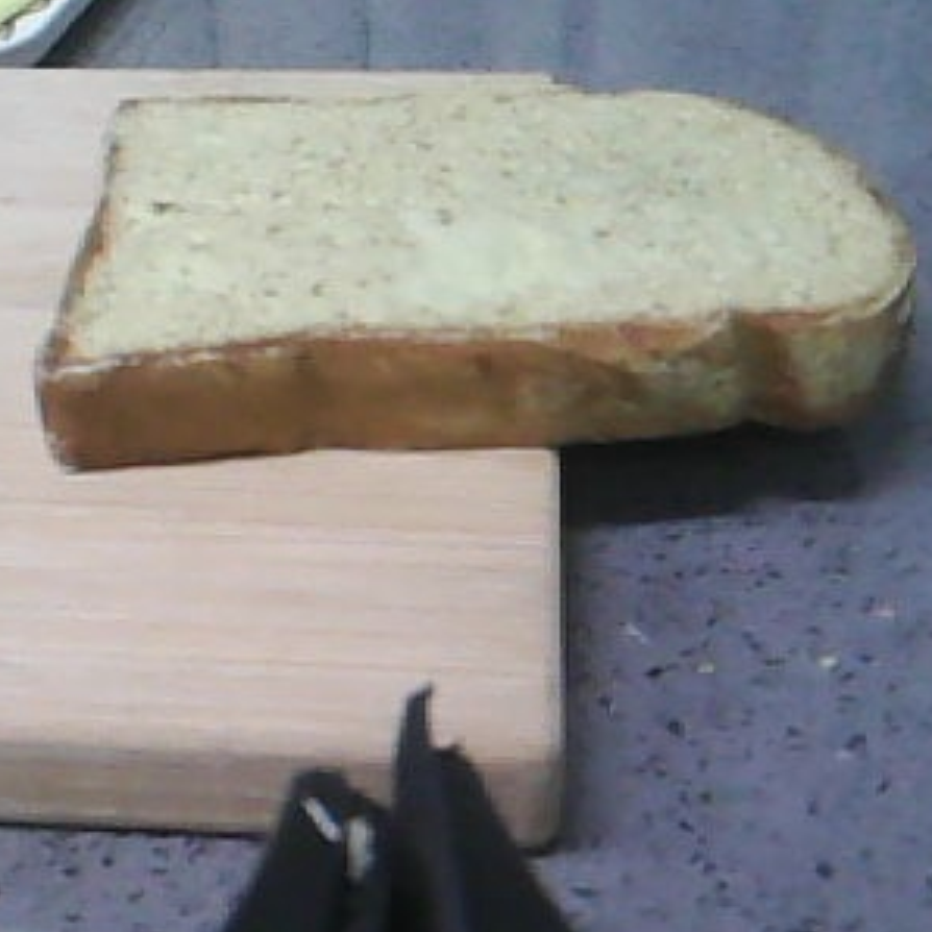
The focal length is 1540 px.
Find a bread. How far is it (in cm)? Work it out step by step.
Position in the image: (476, 264)
Endpoints: (68, 286), (911, 245)
Span in pixels = √((911 - 68)² + (286 - 245)²) = 844 px
Real span ≈ 14.0 cm
Distance = focal length × real span / span in pixels = 1540 × 14.0 / 844 = 25.5 cm
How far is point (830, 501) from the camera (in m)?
0.253
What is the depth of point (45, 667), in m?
0.198
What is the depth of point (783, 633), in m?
0.224
